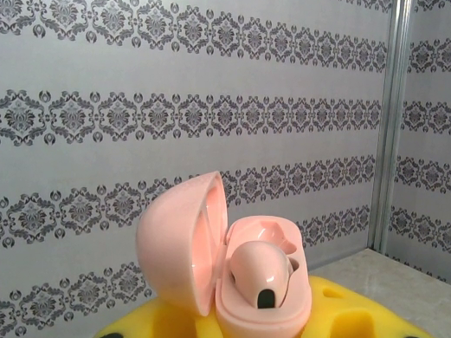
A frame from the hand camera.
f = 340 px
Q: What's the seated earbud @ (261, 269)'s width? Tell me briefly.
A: Looks like 0.012 m.
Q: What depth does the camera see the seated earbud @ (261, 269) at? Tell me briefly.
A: The depth is 0.067 m.
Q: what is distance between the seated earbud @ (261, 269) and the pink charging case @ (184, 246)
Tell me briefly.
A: Straight line: 0.016 m.
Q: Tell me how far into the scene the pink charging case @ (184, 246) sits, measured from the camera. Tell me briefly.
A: Looks like 0.062 m.
